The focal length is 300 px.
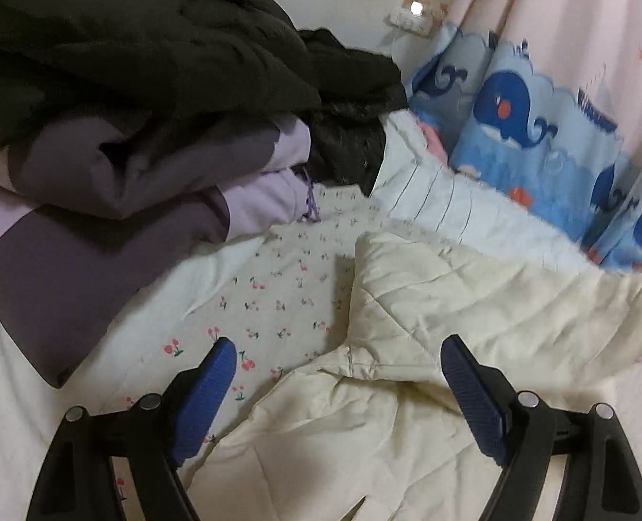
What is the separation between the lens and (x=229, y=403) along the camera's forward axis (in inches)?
8.01

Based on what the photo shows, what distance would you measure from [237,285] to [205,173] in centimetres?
15.2

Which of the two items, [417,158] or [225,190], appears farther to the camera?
[417,158]

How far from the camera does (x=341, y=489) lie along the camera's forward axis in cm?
14.6

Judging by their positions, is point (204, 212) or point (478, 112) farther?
point (478, 112)

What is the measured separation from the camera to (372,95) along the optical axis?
0.48m

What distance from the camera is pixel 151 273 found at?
0.14 meters

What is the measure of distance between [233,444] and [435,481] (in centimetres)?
15.3

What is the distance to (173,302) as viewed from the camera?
0.20 meters

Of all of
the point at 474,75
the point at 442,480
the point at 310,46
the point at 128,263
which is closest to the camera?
the point at 128,263

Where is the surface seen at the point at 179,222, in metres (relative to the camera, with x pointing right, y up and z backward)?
(-0.081, 0.022, -0.155)

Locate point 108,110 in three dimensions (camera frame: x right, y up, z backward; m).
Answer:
(-0.075, 0.052, -0.073)

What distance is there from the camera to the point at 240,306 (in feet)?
0.87

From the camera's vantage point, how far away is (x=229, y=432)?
0.599 ft

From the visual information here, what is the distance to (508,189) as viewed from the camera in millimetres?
767

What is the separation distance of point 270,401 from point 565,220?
105.8cm

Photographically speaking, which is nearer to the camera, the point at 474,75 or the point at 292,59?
the point at 292,59

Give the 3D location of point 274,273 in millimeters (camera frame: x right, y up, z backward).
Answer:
(-51, -14, -322)

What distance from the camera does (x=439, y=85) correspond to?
74.8 cm

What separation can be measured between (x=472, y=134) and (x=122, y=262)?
89.0 centimetres

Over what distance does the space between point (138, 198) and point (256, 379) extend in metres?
0.18

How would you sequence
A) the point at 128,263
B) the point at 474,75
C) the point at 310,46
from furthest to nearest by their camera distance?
the point at 474,75 → the point at 310,46 → the point at 128,263

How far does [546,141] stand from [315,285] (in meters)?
0.87
